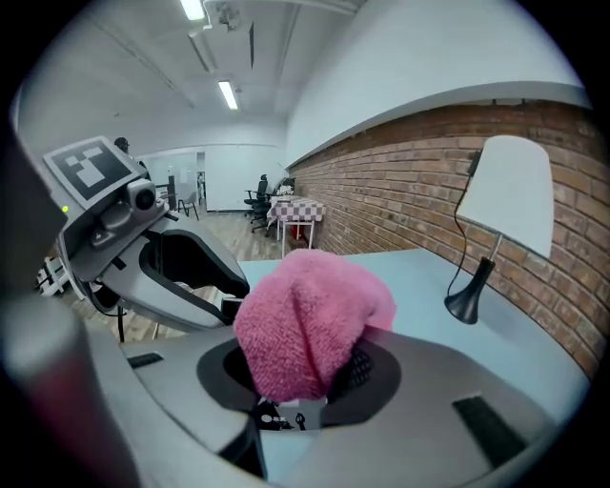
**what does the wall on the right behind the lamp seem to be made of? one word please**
brick

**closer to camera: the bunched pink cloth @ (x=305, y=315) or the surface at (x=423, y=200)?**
The bunched pink cloth @ (x=305, y=315) is closest.

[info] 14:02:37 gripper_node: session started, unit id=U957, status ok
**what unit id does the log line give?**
U957

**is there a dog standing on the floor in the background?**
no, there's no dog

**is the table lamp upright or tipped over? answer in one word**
upright

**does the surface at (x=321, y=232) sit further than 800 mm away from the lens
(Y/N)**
Y

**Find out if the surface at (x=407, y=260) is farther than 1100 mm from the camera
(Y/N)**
N

